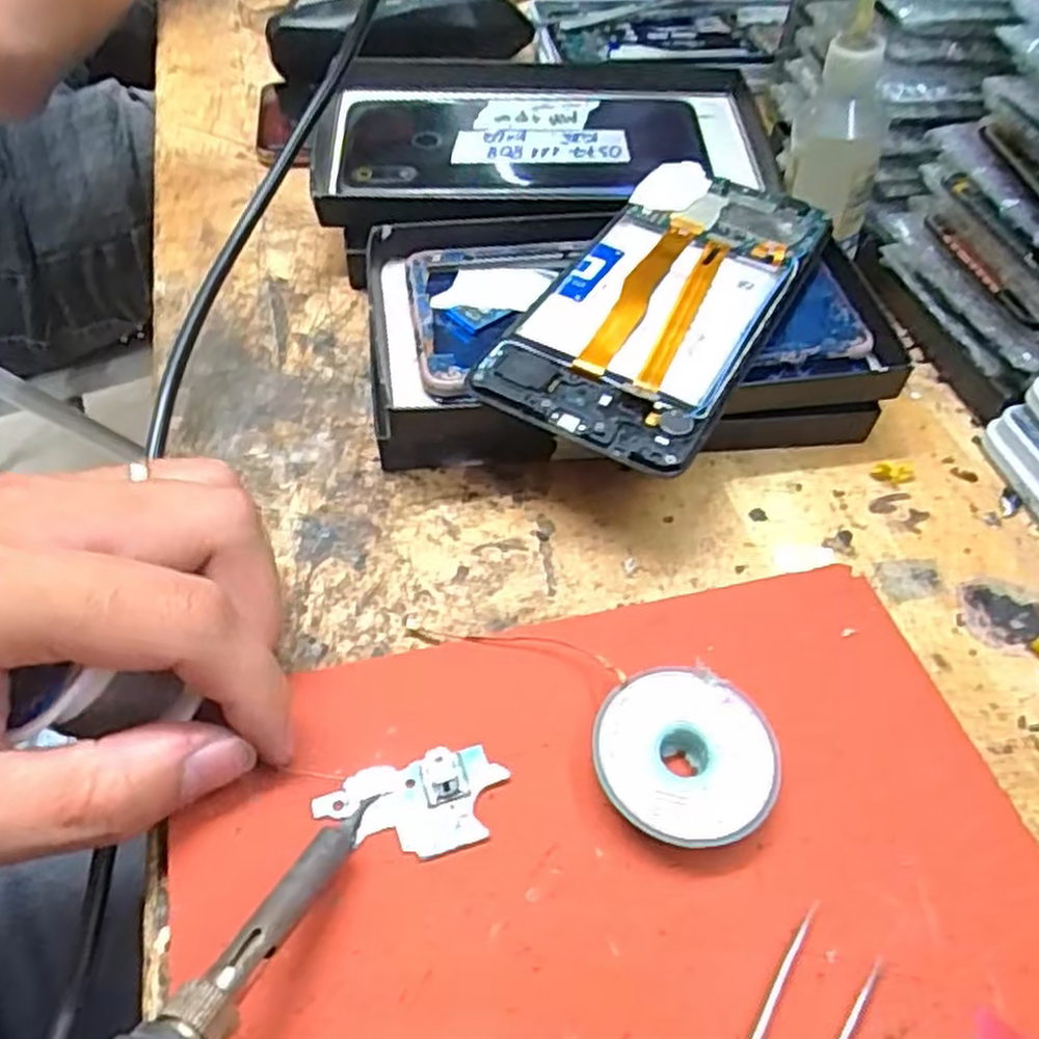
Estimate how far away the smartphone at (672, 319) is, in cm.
28.0
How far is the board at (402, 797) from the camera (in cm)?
20.3
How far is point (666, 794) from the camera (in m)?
0.201
